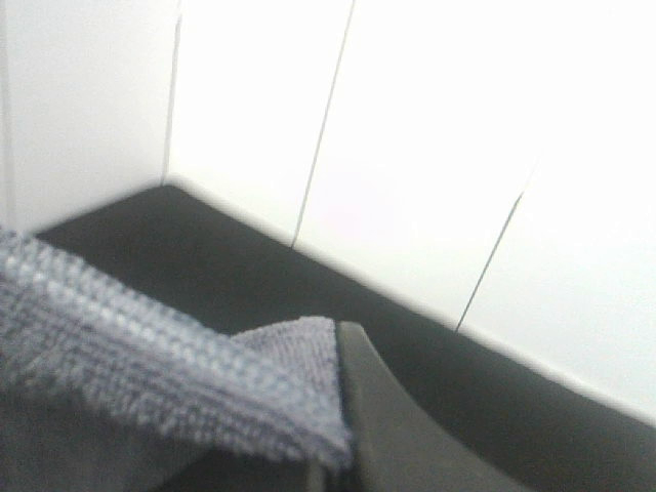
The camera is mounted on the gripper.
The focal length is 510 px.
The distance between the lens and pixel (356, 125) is 34.6 in.
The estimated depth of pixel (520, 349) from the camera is 34.8 in.
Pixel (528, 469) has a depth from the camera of 26.5 in.
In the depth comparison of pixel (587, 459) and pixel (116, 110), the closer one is pixel (587, 459).
